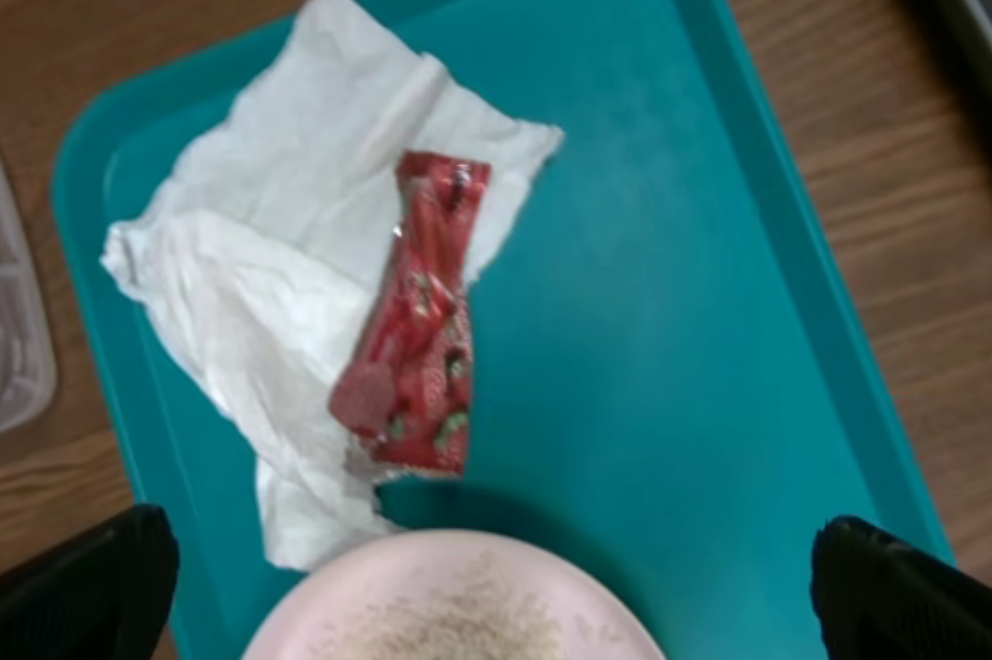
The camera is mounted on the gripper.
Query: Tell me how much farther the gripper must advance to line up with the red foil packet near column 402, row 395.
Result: 5.0 inches forward.
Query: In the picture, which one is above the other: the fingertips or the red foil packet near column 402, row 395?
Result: The red foil packet near column 402, row 395 appears above the fingertips in the picture.
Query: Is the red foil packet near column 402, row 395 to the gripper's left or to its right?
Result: The red foil packet near column 402, row 395? left.
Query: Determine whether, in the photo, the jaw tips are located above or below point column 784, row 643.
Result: In the photo, the jaw tips are above point column 784, row 643.
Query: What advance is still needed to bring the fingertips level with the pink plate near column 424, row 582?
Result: Roughly 4.9 inches.
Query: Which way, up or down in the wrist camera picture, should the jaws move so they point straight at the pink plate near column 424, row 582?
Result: Down, in the camera frame.
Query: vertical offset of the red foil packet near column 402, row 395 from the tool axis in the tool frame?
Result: Move 2.4 inches down.
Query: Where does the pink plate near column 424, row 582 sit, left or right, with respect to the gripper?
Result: left
